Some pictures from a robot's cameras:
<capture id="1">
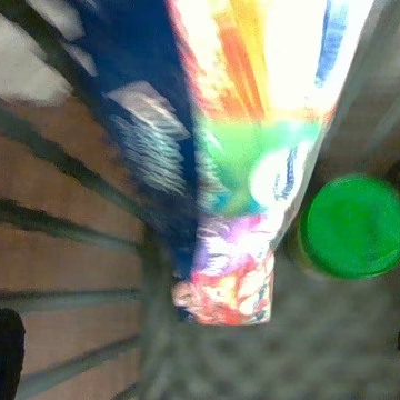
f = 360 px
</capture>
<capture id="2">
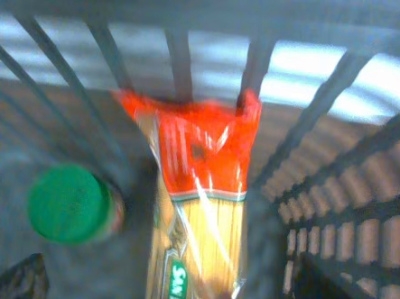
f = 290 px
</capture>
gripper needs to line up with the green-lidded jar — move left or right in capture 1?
right

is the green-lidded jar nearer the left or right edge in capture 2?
left

